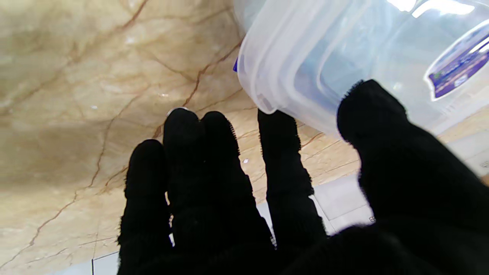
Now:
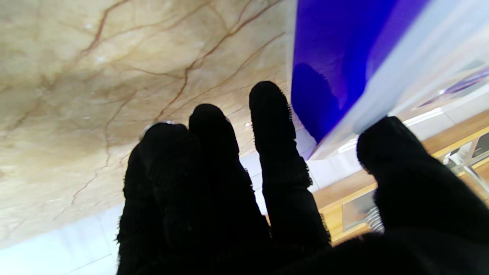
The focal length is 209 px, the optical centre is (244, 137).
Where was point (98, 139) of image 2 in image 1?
[95, 140]
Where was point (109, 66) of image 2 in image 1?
[135, 50]
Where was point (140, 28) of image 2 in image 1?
[171, 18]
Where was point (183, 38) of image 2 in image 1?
[203, 38]
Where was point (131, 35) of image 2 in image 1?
[162, 22]
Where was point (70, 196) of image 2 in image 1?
[33, 228]
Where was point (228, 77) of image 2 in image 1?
[234, 93]
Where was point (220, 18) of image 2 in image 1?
[235, 26]
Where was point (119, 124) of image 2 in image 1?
[123, 125]
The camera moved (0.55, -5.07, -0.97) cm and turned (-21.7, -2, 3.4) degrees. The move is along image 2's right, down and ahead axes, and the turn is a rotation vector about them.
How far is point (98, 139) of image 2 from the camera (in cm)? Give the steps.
Match in image 1: (95, 140)
Lens distortion: small
Corrected for the turn = (95, 140) rotated by (21.7, 2, -3.4) degrees = (95, 68)
Shift in y = 68 − 139 = -71 px
Pixels from centre = 68 − 137 = -69 px
Depth = (focal length × move down − pixels from centre × move ahead) / shift = (209 × (-5.07) − (-69) × (-0.97)) / (-71) = (-1059.63 − 66.93) / (-71) = -1126.56 / (-71) = 15.9 cm
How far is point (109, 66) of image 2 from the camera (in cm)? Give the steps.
Match in image 1: (135, 50)
Lens distortion: small
Corrected for the turn = (135, 50) rotated by (21.7, 2, -3.4) degrees = (107, -54)
Shift in y = -54 − 66 = -120 px
Pixels from centre = -54 − 137 = -191 px
Depth = (focal length × move down − pixels from centre × move ahead) / shift = (209 × (-5.07) − (-191) × (-0.97)) / (-120) = (-1059.63 − 185.27) / (-120) = -1244.9 / (-120) = 10.4 cm
